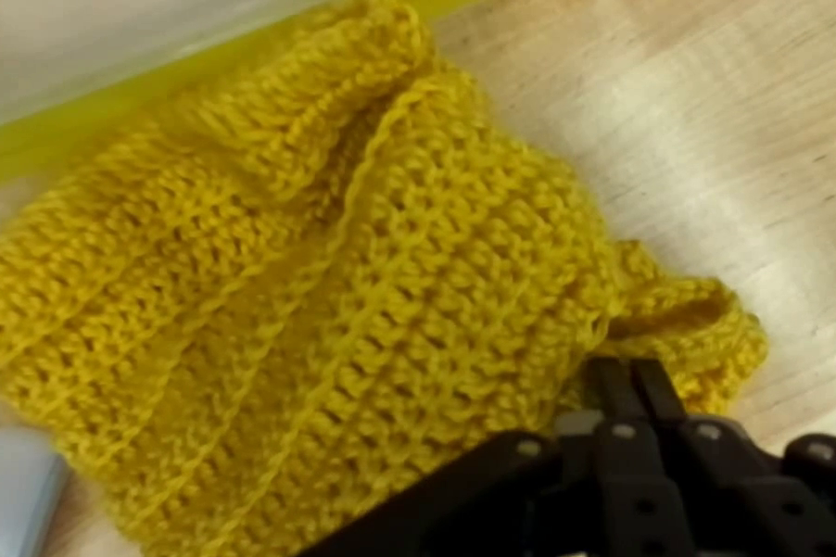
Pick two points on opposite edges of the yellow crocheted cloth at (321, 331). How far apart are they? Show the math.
Physical size ≈ 15.9 cm
Edge pixels: (88, 478), (573, 175)
Size in pixels = √((573 - 88)² + (478 - 175)²) = 572 px
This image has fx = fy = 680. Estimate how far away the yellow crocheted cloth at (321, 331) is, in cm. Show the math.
Distance from the camera = focal length × physical size / size in pixels = 680 × 15.9 / 572 = 18.9 cm
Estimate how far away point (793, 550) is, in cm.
8.8
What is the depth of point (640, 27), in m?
0.23
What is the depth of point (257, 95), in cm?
17.1
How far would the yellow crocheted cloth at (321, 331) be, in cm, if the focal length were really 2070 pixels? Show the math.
Distance from the camera = focal length × physical size / size in pixels = 2070 × 15.9 / 572 = 57.5 cm
